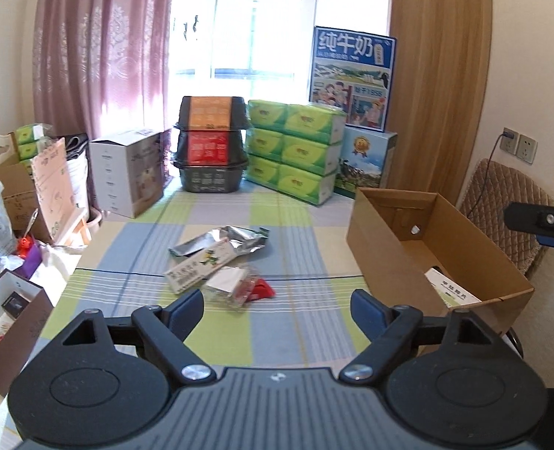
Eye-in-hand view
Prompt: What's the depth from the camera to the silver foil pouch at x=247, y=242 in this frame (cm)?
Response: 51.2 centimeters

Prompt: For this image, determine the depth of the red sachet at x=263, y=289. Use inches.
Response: 17.1 inches

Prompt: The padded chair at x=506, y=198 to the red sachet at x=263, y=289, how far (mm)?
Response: 885 millimeters

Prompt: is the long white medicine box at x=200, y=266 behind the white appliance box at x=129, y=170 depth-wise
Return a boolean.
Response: false

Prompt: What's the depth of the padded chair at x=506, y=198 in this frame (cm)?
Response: 71.4 centimeters

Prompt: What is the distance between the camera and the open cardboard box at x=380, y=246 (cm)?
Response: 42.8 centimeters

